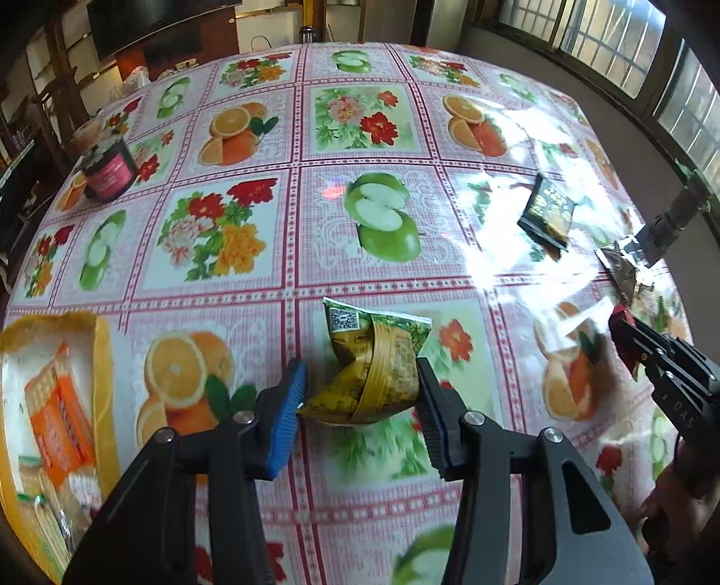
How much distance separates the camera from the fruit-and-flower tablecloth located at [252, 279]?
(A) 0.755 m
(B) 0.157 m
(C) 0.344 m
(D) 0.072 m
B

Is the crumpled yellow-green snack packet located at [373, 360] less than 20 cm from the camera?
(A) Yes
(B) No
A

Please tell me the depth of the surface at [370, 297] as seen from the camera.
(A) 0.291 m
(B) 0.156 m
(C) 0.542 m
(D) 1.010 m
B

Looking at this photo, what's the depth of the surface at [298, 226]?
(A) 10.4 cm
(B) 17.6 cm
B

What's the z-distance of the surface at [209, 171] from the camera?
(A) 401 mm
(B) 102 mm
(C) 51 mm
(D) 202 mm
D

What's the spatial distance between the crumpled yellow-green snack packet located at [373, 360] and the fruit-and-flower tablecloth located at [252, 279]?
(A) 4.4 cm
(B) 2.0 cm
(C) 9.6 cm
C

